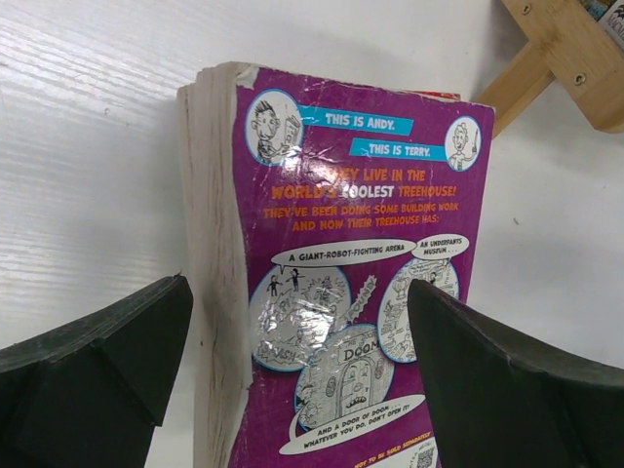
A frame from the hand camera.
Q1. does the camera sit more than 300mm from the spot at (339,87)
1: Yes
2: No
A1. 2

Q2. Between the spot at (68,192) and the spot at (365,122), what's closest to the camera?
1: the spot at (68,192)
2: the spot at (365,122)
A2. 2

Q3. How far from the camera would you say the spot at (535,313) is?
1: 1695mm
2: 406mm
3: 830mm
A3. 2

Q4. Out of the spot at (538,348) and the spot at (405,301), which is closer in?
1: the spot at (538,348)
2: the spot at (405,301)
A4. 1

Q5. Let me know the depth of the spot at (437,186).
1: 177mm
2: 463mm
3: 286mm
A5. 1

